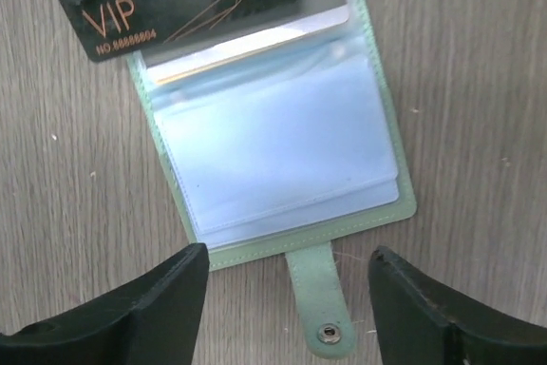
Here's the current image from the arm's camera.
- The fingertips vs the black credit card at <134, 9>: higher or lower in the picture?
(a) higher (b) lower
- b
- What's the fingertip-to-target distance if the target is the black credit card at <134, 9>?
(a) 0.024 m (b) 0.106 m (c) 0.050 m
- b
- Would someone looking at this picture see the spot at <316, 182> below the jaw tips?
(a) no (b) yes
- a
